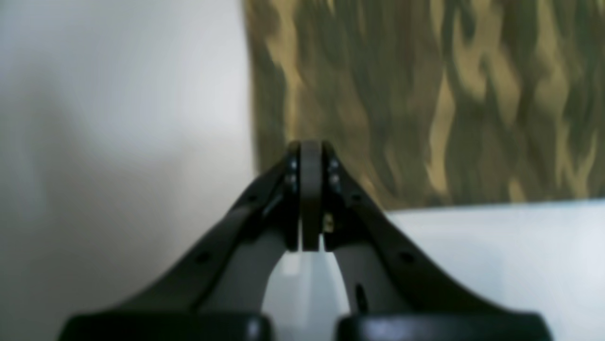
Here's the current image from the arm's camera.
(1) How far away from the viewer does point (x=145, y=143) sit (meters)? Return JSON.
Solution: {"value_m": 0.151}
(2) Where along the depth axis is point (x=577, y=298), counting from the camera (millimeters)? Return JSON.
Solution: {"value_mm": 113}
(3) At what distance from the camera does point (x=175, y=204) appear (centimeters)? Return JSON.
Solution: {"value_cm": 14.8}
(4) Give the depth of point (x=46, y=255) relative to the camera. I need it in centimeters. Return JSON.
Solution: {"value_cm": 16.5}
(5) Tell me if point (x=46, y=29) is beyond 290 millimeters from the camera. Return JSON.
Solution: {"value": false}
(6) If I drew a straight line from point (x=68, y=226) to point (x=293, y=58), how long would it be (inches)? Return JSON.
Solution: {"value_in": 6.9}
